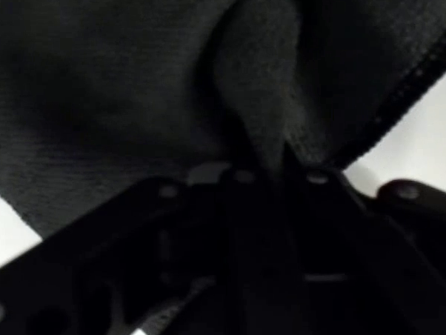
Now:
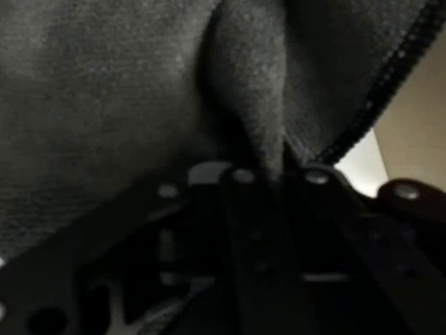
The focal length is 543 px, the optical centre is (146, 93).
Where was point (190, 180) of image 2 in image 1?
on the gripper
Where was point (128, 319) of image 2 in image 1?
on the gripper
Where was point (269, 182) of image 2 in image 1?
on the gripper
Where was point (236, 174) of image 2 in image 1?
on the gripper
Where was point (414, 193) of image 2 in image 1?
on the gripper
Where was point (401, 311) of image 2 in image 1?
on the gripper
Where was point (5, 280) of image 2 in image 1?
on the gripper
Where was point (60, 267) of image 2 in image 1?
on the gripper
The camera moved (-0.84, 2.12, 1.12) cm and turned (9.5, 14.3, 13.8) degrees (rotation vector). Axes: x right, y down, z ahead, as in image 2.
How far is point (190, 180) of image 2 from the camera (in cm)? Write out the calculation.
Match in image 1: it moves with the camera, so can't triangulate
Depth ≈ 13.7 cm
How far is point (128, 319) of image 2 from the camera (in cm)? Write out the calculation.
Match in image 1: it moves with the camera, so can't triangulate
Depth ≈ 11.1 cm
